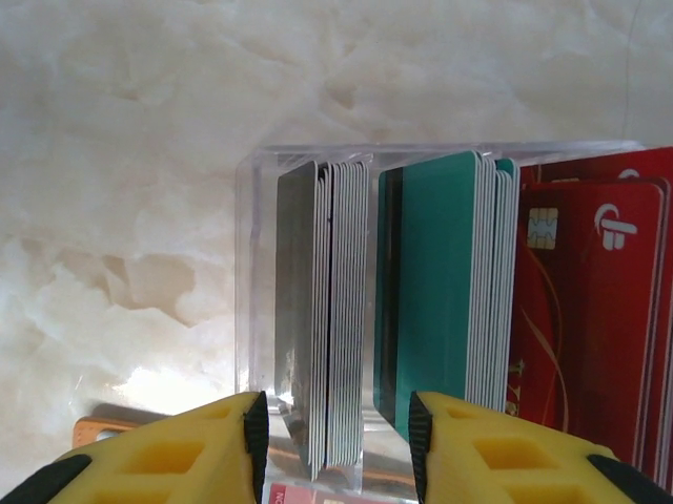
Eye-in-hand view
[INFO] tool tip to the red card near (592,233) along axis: 22 mm
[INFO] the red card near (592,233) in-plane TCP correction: right: 61 mm; up: 35 mm
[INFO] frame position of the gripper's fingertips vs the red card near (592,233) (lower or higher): lower
